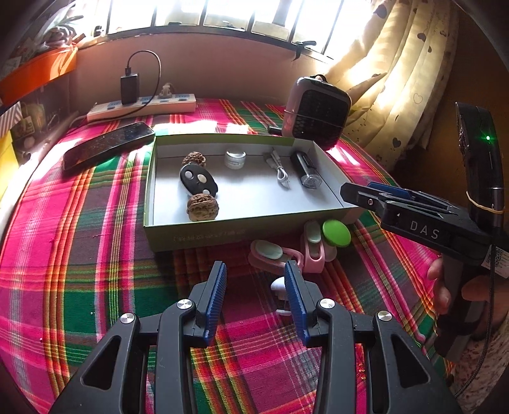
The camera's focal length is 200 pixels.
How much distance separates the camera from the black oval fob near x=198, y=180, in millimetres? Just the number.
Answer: 188
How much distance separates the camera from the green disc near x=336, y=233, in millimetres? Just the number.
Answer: 173
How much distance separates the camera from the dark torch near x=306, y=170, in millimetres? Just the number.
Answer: 251
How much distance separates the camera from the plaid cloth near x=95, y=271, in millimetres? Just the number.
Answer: 123
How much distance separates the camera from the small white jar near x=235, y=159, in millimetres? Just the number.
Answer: 236
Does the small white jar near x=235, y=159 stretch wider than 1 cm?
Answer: Yes
